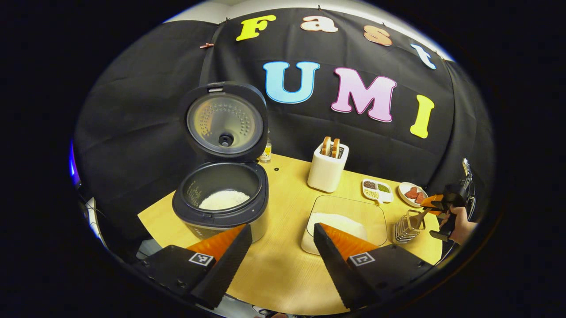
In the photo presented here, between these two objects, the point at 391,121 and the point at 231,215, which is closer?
the point at 231,215

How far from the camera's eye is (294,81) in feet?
2.112

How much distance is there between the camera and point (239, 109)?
28.7 cm

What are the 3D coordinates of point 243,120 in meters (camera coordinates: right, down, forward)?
(-0.094, -0.112, 0.315)

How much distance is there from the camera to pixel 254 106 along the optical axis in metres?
0.275

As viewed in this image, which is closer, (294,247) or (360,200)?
(294,247)

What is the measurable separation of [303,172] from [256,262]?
0.482m

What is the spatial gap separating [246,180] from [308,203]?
0.755ft

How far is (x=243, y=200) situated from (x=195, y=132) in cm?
25.8

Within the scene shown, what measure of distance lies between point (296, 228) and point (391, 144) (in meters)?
0.677

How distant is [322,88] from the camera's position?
616mm

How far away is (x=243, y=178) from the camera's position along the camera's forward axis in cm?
39.3

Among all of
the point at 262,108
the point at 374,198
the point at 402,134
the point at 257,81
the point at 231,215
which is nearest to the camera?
the point at 231,215

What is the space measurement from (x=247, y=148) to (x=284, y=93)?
1.642 ft

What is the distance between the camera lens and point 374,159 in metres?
0.662

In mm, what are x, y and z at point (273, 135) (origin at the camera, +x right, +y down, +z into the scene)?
(-52, -171, 796)

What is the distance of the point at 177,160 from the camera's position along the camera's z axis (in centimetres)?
75.4

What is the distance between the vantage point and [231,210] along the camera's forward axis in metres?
0.236

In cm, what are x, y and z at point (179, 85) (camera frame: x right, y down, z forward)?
(-66.8, -56.2, 58.9)

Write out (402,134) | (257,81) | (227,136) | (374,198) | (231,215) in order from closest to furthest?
1. (231,215)
2. (227,136)
3. (374,198)
4. (402,134)
5. (257,81)

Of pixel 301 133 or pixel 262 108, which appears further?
pixel 301 133

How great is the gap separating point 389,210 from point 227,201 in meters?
0.594

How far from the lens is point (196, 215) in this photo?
0.217m
